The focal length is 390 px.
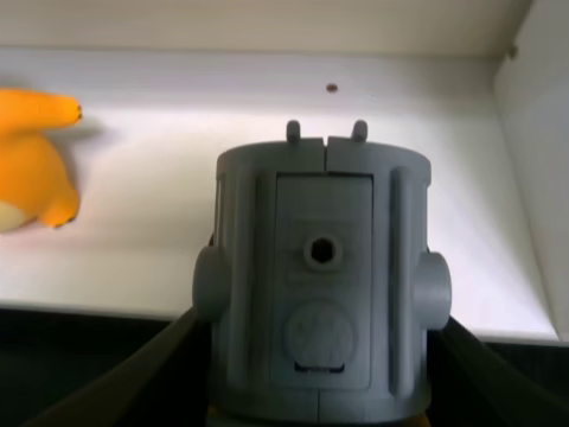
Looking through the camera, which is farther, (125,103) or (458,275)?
(125,103)

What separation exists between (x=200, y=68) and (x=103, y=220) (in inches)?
5.02

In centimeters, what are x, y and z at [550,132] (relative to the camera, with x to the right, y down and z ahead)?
(13.4, -4.1, 18.9)

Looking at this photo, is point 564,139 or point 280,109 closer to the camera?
point 564,139

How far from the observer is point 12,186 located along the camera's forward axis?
0.177 meters

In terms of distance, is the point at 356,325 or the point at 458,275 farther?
the point at 458,275

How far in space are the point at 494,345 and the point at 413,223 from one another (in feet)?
0.432

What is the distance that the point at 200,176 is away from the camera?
22.6cm

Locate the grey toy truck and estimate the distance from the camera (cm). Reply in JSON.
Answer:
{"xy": [320, 261], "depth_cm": 8.0}

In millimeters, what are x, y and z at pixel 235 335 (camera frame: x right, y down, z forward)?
(-10, 25, 79)

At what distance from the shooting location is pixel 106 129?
0.248m

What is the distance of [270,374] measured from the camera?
0.077 meters

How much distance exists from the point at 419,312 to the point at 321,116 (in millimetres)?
185

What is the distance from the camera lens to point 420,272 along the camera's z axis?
0.080m

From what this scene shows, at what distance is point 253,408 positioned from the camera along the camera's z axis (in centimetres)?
7.7

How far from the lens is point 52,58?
0.284 metres

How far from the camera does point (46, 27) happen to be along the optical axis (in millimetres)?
275

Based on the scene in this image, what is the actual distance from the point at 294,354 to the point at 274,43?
9.50 inches
